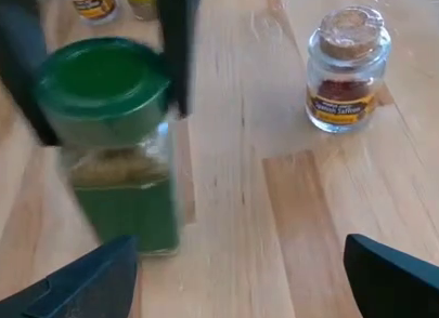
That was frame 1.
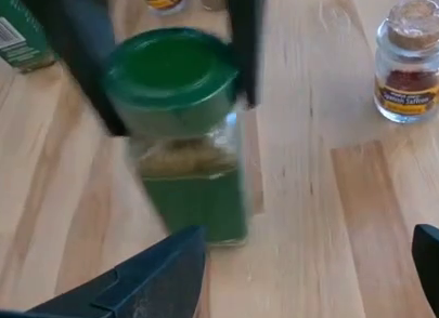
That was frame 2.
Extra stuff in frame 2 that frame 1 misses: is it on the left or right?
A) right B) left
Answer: B
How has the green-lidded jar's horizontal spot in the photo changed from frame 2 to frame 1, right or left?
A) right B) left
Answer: B
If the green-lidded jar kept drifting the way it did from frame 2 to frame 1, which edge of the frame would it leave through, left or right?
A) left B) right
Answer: A
